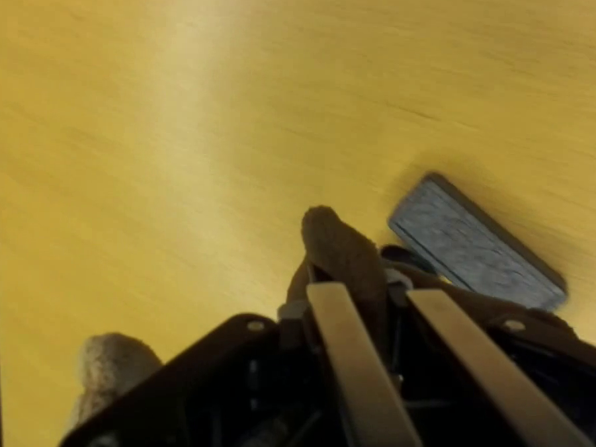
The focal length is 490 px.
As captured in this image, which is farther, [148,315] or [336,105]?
[148,315]

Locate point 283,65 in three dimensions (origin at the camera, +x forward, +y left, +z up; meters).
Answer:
(0.418, 0.013, 0.136)

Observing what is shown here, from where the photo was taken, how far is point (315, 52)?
40.4 centimetres

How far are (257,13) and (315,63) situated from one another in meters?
0.069

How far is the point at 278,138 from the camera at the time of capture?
440 millimetres

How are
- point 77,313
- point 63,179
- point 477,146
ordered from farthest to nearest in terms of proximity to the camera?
point 77,313 → point 63,179 → point 477,146

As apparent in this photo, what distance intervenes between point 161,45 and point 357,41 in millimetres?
198

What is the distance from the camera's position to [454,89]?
0.369m

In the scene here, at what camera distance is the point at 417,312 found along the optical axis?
12.6cm

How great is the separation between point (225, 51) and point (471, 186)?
24.3 cm

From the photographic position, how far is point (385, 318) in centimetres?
14.2

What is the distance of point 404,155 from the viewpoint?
15.65 inches

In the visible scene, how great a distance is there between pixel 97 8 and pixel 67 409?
0.569 metres

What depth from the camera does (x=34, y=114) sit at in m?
0.567

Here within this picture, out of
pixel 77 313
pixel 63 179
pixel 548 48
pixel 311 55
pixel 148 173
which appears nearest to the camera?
pixel 548 48

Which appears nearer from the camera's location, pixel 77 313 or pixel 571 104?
pixel 571 104

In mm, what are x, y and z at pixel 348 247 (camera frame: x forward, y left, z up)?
(157, -16, -8)

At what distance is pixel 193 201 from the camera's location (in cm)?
50.1

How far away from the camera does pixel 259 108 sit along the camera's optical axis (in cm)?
43.9

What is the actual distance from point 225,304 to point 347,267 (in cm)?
38.9

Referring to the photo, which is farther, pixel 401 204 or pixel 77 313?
pixel 77 313

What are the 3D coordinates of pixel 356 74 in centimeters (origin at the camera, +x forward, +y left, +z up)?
(39.5, -4.7, 12.0)

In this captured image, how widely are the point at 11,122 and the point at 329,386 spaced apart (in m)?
0.634
